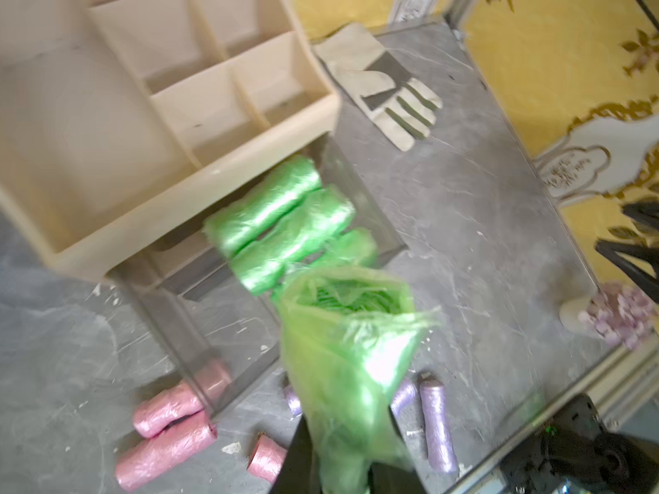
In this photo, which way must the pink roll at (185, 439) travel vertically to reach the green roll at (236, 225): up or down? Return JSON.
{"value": "up"}

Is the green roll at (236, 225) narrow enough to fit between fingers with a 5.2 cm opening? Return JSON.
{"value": true}

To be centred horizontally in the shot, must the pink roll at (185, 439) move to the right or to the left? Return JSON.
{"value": "right"}

